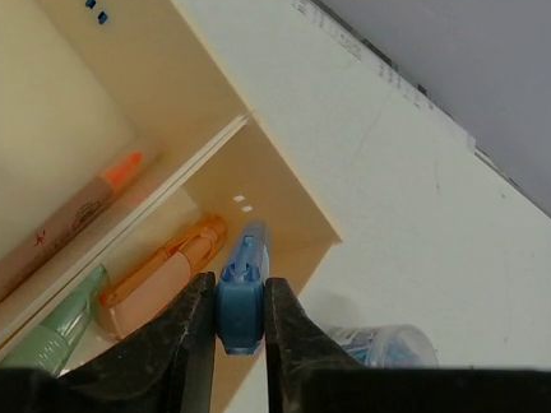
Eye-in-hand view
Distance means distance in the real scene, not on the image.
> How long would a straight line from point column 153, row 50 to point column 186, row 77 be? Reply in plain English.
Point column 153, row 50 and point column 186, row 77 are 0.8 in apart.
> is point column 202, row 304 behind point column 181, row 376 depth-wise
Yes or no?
yes
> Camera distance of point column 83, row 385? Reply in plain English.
Relative to the camera, point column 83, row 385 sits at a depth of 2.7 in.
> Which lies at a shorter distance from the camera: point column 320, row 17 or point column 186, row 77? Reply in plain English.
Of point column 320, row 17 and point column 186, row 77, the lower depth value goes to point column 186, row 77.
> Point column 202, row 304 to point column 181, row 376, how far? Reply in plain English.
From point column 202, row 304 to point column 181, row 376 it is 1.4 in.
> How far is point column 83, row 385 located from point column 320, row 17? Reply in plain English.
As the crow flies, point column 83, row 385 to point column 320, row 17 is 15.2 in.
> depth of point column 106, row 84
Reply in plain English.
Point column 106, row 84 is at a depth of 9.8 in.
